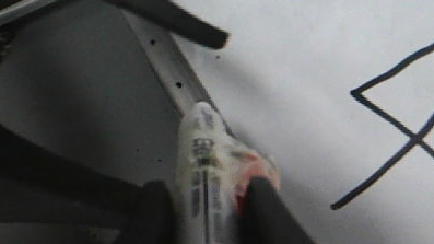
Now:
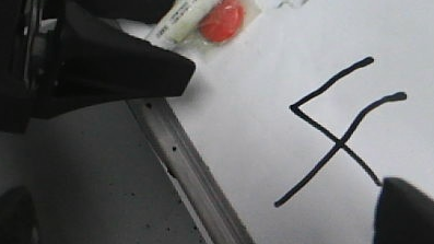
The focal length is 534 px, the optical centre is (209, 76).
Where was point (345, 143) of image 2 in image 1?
[423, 139]
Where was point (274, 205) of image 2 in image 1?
[331, 207]
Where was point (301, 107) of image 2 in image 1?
[365, 93]
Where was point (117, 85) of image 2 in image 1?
moved
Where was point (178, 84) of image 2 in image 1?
moved
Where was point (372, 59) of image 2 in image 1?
out of view
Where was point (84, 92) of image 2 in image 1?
moved
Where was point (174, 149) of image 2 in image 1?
hidden
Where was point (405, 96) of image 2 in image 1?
out of view
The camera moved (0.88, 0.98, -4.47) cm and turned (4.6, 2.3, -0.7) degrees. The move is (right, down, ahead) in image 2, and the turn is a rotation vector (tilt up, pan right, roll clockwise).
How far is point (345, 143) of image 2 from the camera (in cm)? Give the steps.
Match in image 1: (423, 139)
Lens distortion: small
Corrected for the turn = (423, 139) rotated by (-4.6, -2.3, 0.7) degrees = (400, 184)
Parallax in x = 400 - 345 = 55 px
Pixels from centre = 400 - 209 = 191 px
Depth = (focal length * move right - pixels from centre * move ahead) / parallax = (534 * 0.88 - 191 * (-4.47)) / 55 = (469.92 - (-853.77)) / 55 = 1323.69 / 55 = 24.1 cm
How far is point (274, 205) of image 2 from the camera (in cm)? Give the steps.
Match in image 1: (331, 207)
Lens distortion: small
Corrected for the turn = (331, 207) rotated by (-4.6, -2.3, 0.7) degrees = (309, 254)
Parallax in y = 254 - 205 = 49 px
Pixels from centre = 254 - 76 = 178 px
Depth = (focal length * move down - pixels from centre * move ahead) / parallax = (534 * 0.98 - 178 * (-4.47)) / 49 = (523.32 - (-795.66)) / 49 = 1318.98 / 49 = 26.9 cm
